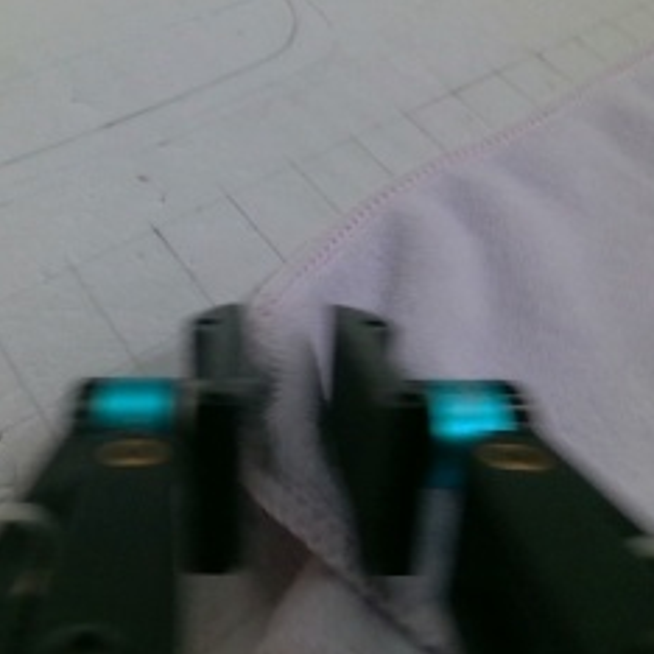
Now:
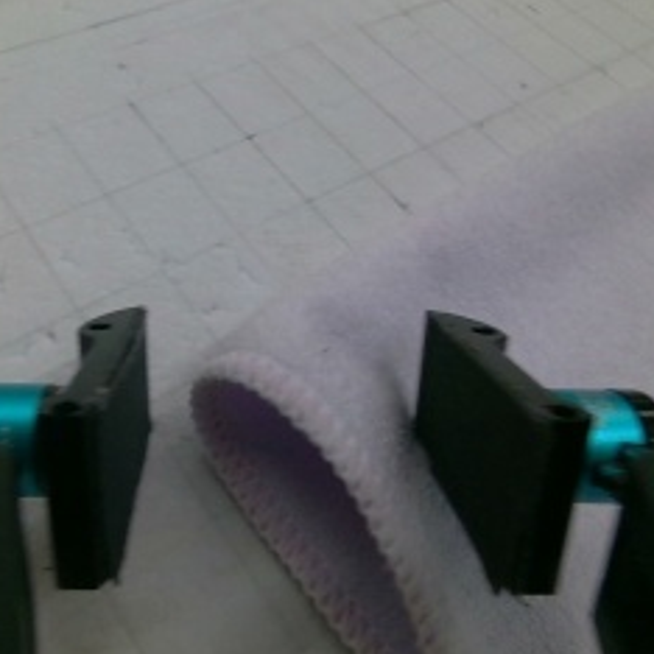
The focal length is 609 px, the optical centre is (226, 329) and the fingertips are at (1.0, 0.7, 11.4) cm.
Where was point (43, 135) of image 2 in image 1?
[56, 278]
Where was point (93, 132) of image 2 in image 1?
[114, 272]
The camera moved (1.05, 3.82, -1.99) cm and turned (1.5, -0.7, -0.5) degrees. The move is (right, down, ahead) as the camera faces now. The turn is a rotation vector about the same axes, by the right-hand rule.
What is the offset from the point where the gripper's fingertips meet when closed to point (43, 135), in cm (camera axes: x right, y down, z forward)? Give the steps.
In image 1: (56, 278)
Lens distortion: small
With the camera's turn undone = (56, 278) rotated by (-1.5, 0.7, 0.5) degrees = (65, 293)
Parallax in y = 293 - 135 = 158 px
Pixels from centre = 293 - 329 = -36 px
Depth = (focal length · move down - pixels from centre · move ahead) / parallax = (609 · 3.82 - (-36) · (-1.99)) / 158 = (2326.38 - 71.64) / 158 = 2254.74 / 158 = 14.3 cm
Right of the camera = (x - centre x) · depth / focal length = (43 - 226) · 14.3 / 609 = -4.3 cm
Down from the camera = (y - centre y) · depth / focal length = (135 - 329) · 14.3 / 609 = -4.6 cm
From the fingertips = (right, down, depth) - fingertips = (-4.3, -4.6, 14.3) - (1.0, 0.7, 11.4) = (-5.3, -5.3, 2.9) cm
Is that point where the fingertips would close? no
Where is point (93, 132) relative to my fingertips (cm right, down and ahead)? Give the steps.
In image 1: (114, 272)
Lens distortion: small
With the camera's turn undone = (114, 272) rotated by (-1.5, 0.7, 0.5) degrees = (122, 287)
Parallax in y = 287 - 132 = 155 px
Pixels from centre = 287 - 329 = -42 px
Depth = (focal length · move down - pixels from centre · move ahead) / parallax = (609 · 3.82 - (-42) · (-1.99)) / 155 = (2326.38 - 83.58) / 155 = 2242.8 / 155 = 14.5 cm
Right of the camera = (x - centre x) · depth / focal length = (93 - 226) · 14.5 / 609 = -3.2 cm
Down from the camera = (y - centre y) · depth / focal length = (132 - 329) · 14.5 / 609 = -4.7 cm
From the fingertips = (right, down, depth) - fingertips = (-3.2, -4.7, 14.5) - (1.0, 0.7, 11.4) = (-4.2, -5.4, 3.1) cm
Is that point where the fingertips would close? no
